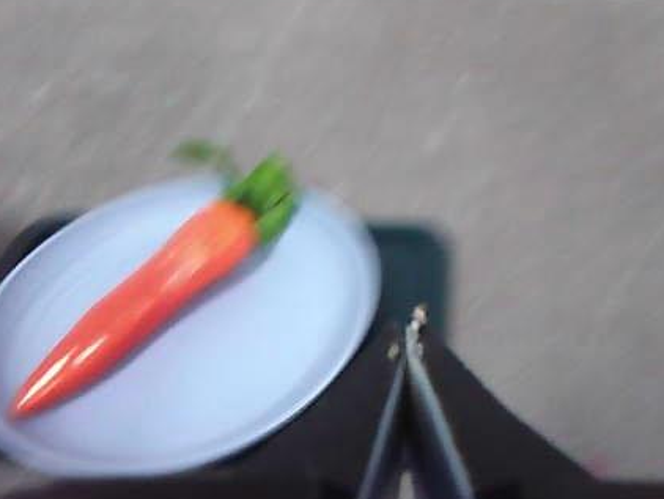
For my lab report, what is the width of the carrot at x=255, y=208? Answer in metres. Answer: Approximately 0.029 metres.
